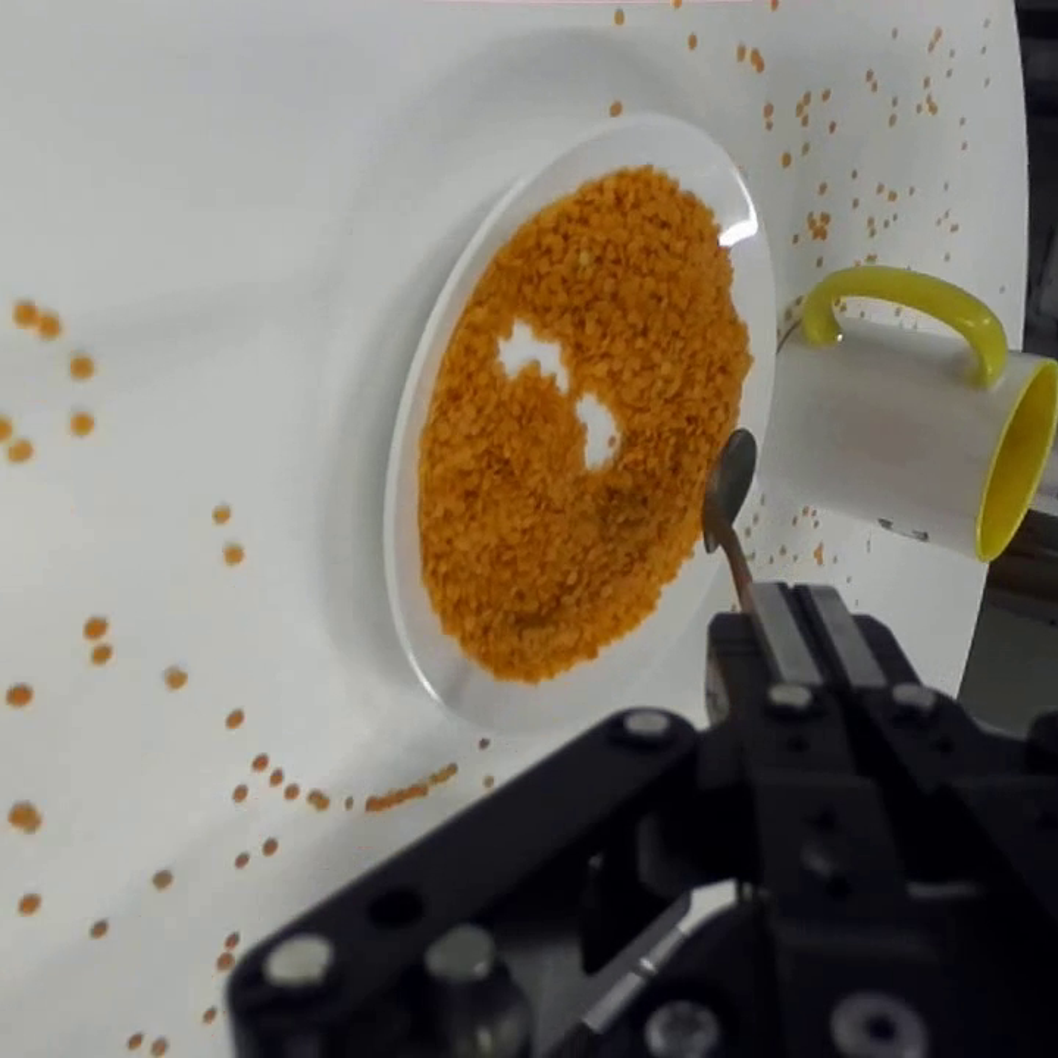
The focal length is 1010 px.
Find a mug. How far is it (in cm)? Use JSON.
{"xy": [914, 413], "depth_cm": 36.9}
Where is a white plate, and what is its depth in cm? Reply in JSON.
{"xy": [641, 141], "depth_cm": 27.2}
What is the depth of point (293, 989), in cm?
8.2
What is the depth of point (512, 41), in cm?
24.3
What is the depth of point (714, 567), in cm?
38.4
